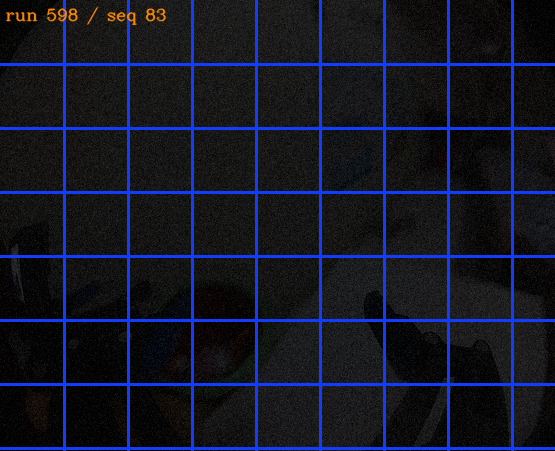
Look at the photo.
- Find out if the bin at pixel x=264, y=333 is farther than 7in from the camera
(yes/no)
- yes
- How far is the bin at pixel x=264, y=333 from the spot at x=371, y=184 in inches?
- 41.6in
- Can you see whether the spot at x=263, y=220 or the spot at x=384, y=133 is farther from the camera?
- the spot at x=384, y=133
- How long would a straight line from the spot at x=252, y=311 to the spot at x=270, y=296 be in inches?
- 15.0in
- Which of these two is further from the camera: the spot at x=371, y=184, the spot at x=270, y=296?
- the spot at x=371, y=184
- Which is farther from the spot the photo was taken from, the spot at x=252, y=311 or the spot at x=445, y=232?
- the spot at x=445, y=232
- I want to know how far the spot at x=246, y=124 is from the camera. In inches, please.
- 19.8in
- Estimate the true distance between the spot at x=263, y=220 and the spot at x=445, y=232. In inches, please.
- 48.1in
